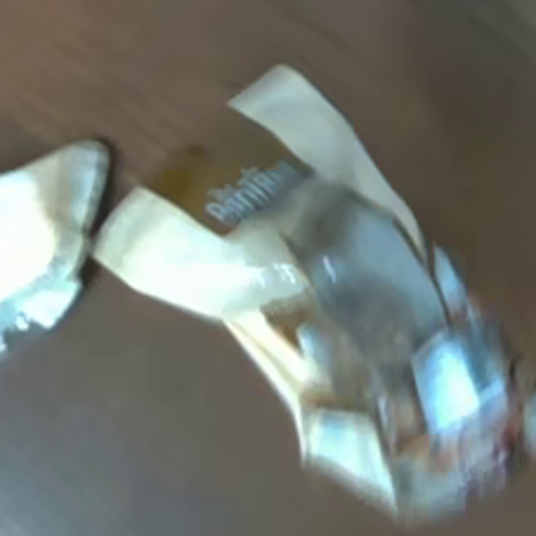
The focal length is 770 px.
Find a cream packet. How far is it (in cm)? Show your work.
Location: (268, 237)
Edge pixels: (182, 150), (506, 474)
Size in pixels = √((506 − 182)² + (474 − 150)²) = 458 px
Actual size ≈ 22.2 cm
Distance from the camera = focal length × actual size ÷ size in pixels = 770 × 22.2 ÷ 458 = 37.3 cm
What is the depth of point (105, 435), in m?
0.378
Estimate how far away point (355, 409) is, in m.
0.339
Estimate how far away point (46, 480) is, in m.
0.372
